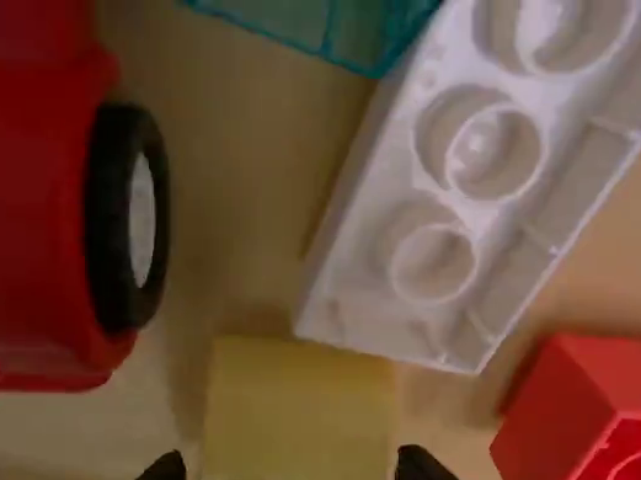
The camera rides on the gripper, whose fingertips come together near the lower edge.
> The block is how far from the camera?
The depth is 7.8 cm.
> how much distance between gripper fingers and the red brick near column 553, row 420
I'd put it at 4.9 cm.
> What's the offset between my fingertips and the white brick near column 368, row 297, per axis of my own frame?
The white brick near column 368, row 297 is 1.1 cm to the right, 4.1 cm up and 0.4 cm back.
> Check the wrist cam and decide if the hand goes up or down to aim at the block.
Up from the camera's view.
